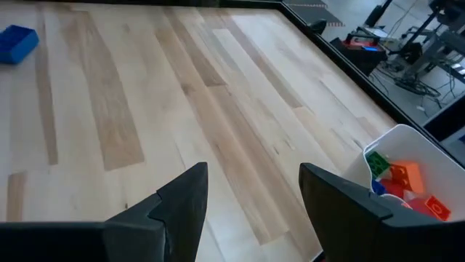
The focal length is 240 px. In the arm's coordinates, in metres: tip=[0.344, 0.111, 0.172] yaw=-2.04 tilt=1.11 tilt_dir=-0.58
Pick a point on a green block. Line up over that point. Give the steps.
Green block: at (378, 164)
Spot straight below the gripper: below the image
Error right in the image ≈ 0.251 m
Error up in the image ≈ 0.149 m
Image right, in the arm's axes = (cos(yaw), sin(yaw)) = (cos(-2.04), sin(-2.04)) = (-0.452, -0.892)
Image up, in the arm's axes = (-sin(yaw), cos(yaw)) = (0.892, -0.452)
Move = error right * image right + error up * image up = 0.251 * (-0.452, -0.892) + 0.149 * (0.892, -0.452) = (0.019, -0.291) m
Goal = tip + move = (0.344, 0.111) + (0.019, -0.291) = (0.363, -0.180) m
Distance to move = sqrt(0.019^2 + (-0.291)^2) = 0.292 m
Lined up before the move (within 0.02 m)? 0.292 >= 0.02, so no
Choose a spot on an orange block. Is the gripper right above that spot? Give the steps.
Orange block: at (405, 173)
Spot straight below the gripper: below the image
Error right in the image ≈ 0.273 m
Error up in the image ≈ 0.126 m
Image right, in the arm's axes = (cos(yaw), sin(yaw)) = (cos(-2.04), sin(-2.04)) = (-0.452, -0.892)
Image up, in the arm's axes = (-sin(yaw), cos(yaw)) = (0.892, -0.452)
Move = error right * image right + error up * image up = 0.273 * (-0.452, -0.892) + 0.126 * (0.892, -0.452) = (-0.011, -0.300) m
Goal = tip + move = (0.344, 0.111) + (-0.011, -0.300) = (0.333, -0.189) m
Distance to move = sqrt((-0.011)^2 + (-0.300)^2) = 0.300 m
Lined up (within 0.02 m)? 0.300 >= 0.02, so no
